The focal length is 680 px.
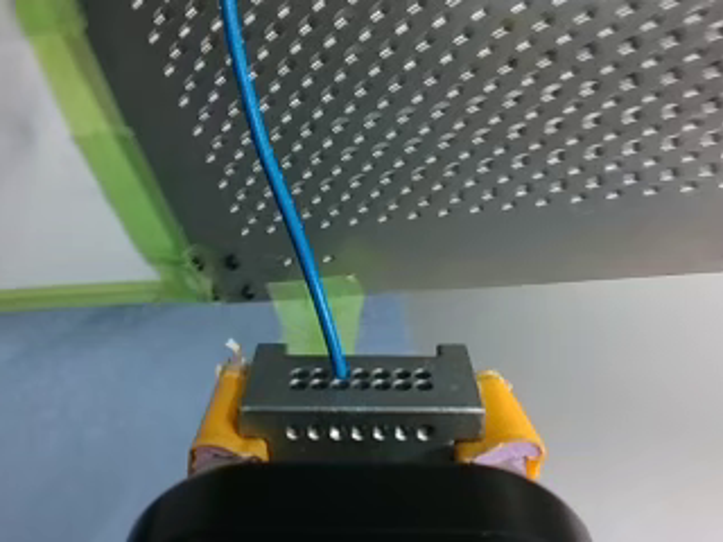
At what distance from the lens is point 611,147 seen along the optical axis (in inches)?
15.22

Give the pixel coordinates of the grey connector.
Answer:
(362, 396)

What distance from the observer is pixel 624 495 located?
0.776 m

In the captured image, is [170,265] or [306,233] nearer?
[306,233]

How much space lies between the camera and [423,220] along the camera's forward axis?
442 millimetres

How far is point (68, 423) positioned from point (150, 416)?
86mm

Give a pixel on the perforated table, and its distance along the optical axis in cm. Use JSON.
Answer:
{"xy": [550, 136], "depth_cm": 38.8}

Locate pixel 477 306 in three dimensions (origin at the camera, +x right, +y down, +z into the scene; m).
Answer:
(0.119, 0.036, 0.694)

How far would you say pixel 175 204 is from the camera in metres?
0.470

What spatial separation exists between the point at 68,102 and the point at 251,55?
0.427 ft

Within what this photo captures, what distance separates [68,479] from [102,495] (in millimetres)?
39

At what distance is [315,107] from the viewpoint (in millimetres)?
401

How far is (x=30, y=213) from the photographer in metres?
0.504

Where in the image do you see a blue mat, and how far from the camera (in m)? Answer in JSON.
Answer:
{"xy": [19, 416], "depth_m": 0.695}

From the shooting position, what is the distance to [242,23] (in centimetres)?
37.5

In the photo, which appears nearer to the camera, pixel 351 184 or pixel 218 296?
pixel 351 184

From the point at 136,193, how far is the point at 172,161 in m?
0.043

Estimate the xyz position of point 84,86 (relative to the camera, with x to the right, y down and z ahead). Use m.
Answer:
(-0.169, -0.112, 0.419)

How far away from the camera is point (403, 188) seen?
1.416 ft

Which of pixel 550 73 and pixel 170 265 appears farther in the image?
pixel 170 265
